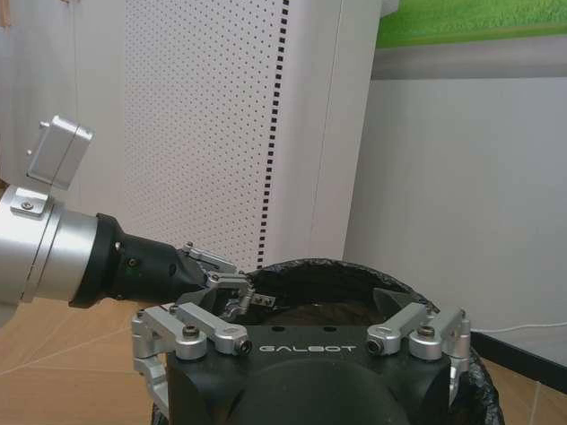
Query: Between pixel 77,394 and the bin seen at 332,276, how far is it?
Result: 0.61 m
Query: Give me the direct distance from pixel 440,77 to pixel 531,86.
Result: 0.20 m
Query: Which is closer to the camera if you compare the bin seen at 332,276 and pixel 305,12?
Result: The bin seen at 332,276
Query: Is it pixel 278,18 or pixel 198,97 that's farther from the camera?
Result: Pixel 198,97
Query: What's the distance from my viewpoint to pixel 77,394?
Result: 0.65 m
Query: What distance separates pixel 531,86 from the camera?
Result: 0.78 m
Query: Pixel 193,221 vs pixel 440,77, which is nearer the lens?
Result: Pixel 193,221
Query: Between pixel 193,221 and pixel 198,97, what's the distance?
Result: 0.27 m
